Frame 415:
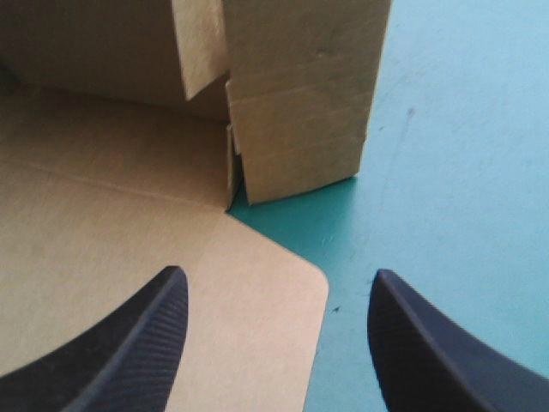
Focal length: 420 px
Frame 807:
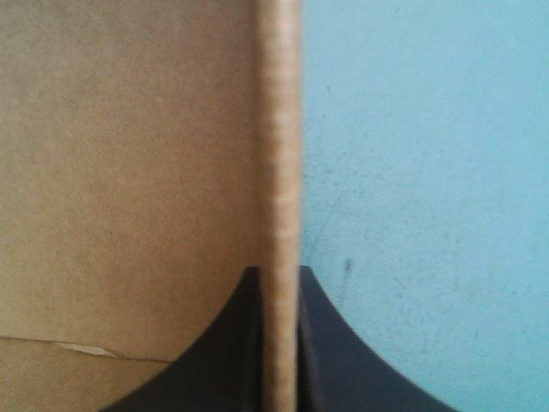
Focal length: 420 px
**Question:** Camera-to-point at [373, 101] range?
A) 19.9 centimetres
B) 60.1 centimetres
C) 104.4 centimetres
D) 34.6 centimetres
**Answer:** D) 34.6 centimetres

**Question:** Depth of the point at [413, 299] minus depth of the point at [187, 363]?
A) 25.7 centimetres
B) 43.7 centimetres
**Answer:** A) 25.7 centimetres

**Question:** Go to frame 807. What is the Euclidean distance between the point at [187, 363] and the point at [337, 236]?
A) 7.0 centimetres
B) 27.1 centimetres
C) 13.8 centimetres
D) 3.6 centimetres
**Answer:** B) 27.1 centimetres

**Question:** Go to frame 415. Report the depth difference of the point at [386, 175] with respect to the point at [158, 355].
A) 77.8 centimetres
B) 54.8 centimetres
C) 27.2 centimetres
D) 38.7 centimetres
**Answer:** C) 27.2 centimetres

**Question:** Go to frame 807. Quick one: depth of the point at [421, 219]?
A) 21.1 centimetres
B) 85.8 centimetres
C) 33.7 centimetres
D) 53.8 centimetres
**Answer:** C) 33.7 centimetres

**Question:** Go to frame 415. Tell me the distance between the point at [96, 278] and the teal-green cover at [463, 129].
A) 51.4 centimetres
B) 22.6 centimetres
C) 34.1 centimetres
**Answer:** C) 34.1 centimetres

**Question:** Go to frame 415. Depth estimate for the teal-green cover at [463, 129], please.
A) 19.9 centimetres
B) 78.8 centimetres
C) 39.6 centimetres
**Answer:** C) 39.6 centimetres

